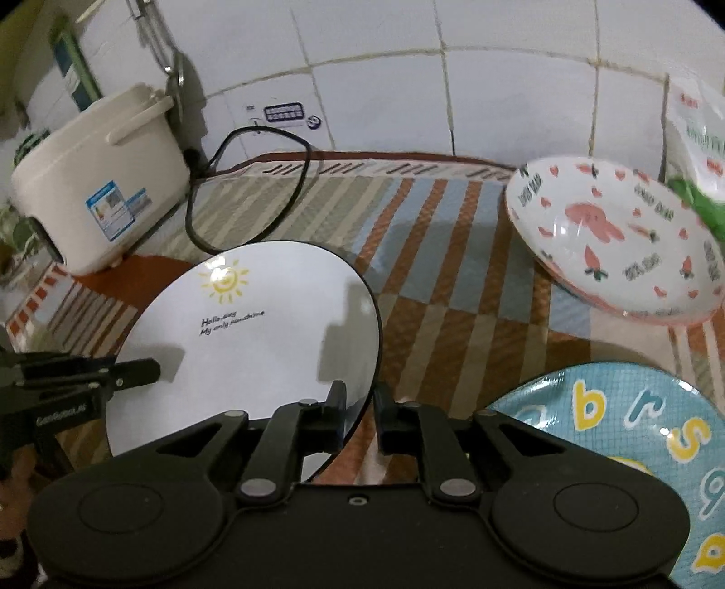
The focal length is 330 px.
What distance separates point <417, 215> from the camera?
11.0 in.
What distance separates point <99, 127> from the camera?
10.6 in.
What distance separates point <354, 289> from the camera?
8.1 in.
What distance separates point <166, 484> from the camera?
2.1 in.
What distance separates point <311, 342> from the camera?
8.5 in.
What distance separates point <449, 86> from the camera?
10.7 in.
